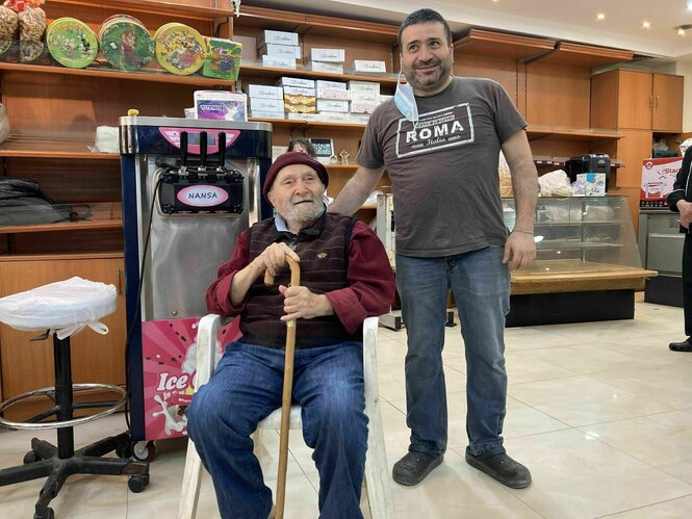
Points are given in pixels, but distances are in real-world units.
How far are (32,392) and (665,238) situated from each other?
6.40m

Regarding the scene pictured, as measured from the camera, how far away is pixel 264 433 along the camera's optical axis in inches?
104

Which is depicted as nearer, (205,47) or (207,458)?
(207,458)

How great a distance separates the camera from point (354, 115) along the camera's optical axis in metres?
5.50

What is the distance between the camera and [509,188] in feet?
16.7

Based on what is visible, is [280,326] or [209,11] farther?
[209,11]

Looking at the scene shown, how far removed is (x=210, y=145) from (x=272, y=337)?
0.91 metres

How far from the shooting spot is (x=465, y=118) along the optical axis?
6.72 feet

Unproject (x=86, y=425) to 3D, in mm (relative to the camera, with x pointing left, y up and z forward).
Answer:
(1319, -848, 2836)

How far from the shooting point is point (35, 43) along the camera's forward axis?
9.44 ft

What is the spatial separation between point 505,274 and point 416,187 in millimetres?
472

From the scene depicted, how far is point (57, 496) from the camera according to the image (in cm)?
211

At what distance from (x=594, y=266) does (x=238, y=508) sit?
451cm

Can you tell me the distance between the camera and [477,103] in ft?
6.74

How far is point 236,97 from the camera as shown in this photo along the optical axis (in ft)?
8.50

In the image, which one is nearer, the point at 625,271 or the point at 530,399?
the point at 530,399

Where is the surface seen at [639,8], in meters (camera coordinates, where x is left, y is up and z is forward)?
(-3.18, 2.72, 6.03)

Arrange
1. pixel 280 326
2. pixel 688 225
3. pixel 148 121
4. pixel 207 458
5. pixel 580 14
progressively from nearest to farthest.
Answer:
pixel 207 458 → pixel 280 326 → pixel 148 121 → pixel 688 225 → pixel 580 14

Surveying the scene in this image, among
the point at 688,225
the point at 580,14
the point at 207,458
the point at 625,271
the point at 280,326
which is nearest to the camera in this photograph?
the point at 207,458

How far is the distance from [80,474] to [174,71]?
80.4 inches

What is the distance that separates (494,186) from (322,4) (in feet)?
13.2

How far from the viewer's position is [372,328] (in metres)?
1.68

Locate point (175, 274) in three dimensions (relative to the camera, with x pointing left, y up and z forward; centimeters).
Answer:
(72, -6, 233)
